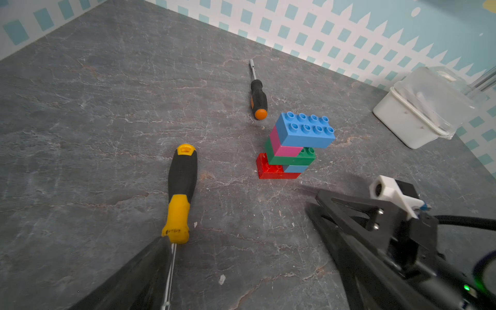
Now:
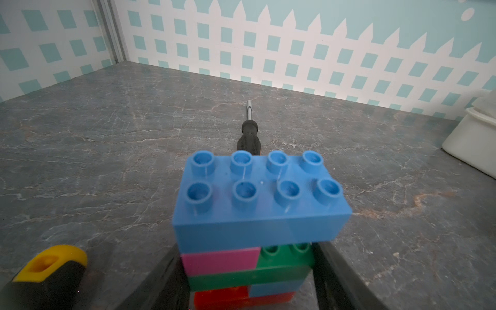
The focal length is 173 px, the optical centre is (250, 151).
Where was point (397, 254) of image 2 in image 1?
[332, 162]
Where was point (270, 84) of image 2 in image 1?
[264, 41]
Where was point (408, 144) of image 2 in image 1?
[354, 106]
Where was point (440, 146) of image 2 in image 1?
[372, 110]
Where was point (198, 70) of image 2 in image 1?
[197, 16]
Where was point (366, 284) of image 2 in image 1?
[316, 171]
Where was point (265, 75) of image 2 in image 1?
[260, 32]
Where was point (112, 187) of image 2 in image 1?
[180, 119]
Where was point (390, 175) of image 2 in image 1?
[338, 125]
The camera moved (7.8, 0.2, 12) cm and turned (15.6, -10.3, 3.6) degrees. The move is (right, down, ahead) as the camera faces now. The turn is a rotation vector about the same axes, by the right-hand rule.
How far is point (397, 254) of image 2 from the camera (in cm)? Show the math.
Match in image 1: (332, 162)
Lens distortion: small, but non-square pixels can throw off triangulation
Depth ~ 15.7 cm
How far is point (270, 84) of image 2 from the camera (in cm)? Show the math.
Match in image 1: (264, 41)
Lens distortion: small, but non-square pixels can throw off triangulation
Depth ~ 48.5 cm
